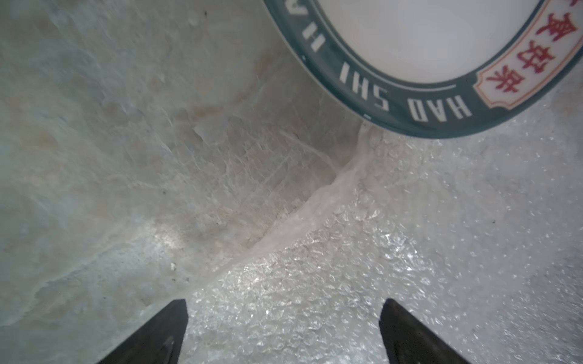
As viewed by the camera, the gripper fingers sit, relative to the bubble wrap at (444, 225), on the left.
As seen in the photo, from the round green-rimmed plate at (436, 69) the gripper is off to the left.
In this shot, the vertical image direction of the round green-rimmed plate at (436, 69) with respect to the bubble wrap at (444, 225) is up.
